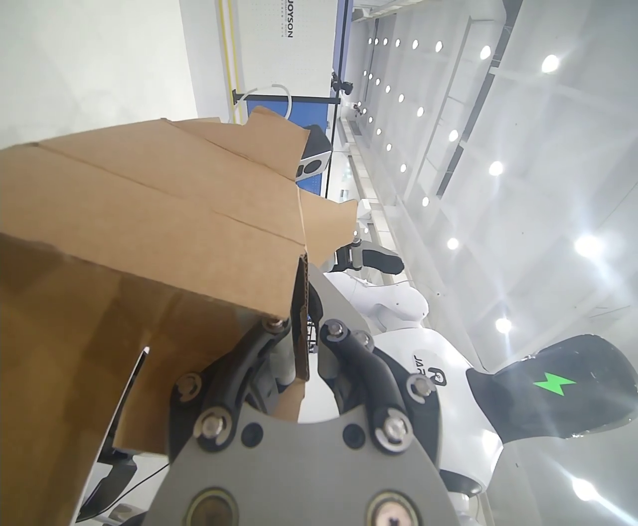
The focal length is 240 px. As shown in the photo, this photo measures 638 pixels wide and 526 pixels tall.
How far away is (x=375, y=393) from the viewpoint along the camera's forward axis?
6.6cm

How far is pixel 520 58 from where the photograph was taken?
3314 mm

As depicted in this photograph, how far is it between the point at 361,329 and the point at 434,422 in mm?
37

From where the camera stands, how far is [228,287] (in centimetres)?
7.8

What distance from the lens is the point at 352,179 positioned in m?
7.03

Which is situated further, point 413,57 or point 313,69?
point 413,57

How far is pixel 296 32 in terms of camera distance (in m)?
2.15

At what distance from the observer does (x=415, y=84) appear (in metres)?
5.46

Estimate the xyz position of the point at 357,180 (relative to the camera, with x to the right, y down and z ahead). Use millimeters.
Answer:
(1534, -2554, 6996)

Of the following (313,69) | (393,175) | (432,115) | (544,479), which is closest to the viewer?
(313,69)

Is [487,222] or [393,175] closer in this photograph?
[487,222]

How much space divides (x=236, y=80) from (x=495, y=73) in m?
4.41

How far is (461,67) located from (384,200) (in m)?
3.20

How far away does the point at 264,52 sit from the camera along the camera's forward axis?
2.28 metres

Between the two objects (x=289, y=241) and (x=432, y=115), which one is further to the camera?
(x=432, y=115)

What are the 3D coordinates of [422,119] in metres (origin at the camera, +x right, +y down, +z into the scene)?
(2.747, -3.449, 5.394)

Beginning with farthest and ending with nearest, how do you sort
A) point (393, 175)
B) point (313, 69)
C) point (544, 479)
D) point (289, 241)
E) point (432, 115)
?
point (393, 175), point (432, 115), point (544, 479), point (313, 69), point (289, 241)

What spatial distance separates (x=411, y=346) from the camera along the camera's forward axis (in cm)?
46.1

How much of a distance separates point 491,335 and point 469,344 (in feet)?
1.50

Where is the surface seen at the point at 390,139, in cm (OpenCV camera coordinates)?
(239.3, -357.0, 656.4)

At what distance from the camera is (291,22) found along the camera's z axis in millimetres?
2106

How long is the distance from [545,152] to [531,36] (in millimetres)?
1794

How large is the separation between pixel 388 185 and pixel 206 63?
587.1 cm
